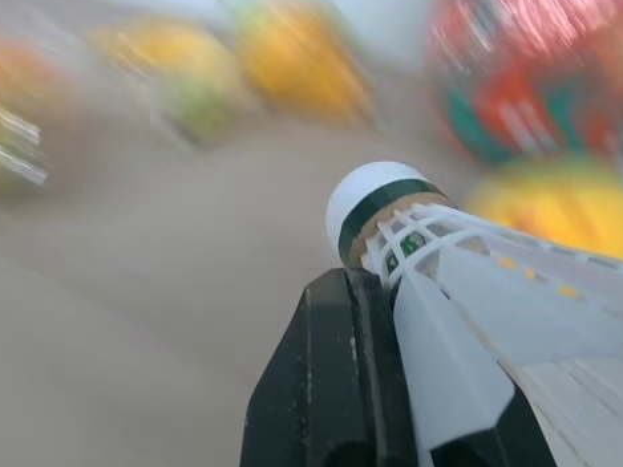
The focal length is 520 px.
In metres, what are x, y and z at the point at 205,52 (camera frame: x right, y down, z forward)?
(-0.076, -0.130, 0.377)

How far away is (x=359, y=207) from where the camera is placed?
111mm

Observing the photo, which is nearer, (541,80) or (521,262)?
(521,262)

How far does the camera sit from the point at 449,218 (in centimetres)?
9.9

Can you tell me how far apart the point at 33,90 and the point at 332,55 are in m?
0.186

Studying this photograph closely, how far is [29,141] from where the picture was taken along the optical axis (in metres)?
0.254

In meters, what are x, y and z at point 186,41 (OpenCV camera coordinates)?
(-0.091, -0.141, 0.384)

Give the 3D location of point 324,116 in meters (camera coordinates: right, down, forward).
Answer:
(0.009, -0.079, 0.351)

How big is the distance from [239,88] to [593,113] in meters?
0.215

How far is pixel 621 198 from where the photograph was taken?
0.181m

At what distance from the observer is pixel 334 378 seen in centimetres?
6.3

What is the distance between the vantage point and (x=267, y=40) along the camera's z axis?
338 mm

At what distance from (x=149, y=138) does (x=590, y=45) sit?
24.1 cm

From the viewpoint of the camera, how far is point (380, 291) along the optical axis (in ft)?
0.261

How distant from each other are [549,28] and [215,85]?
0.205 metres

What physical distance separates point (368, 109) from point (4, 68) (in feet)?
0.734

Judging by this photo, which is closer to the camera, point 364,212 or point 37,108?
point 364,212

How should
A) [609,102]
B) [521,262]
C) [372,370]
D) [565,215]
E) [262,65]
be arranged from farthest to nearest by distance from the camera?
1. [262,65]
2. [609,102]
3. [565,215]
4. [521,262]
5. [372,370]

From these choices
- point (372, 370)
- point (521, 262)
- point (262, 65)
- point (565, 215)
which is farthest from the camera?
point (262, 65)

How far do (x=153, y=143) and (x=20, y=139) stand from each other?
74 mm

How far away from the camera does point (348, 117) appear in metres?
0.360

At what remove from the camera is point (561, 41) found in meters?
0.252
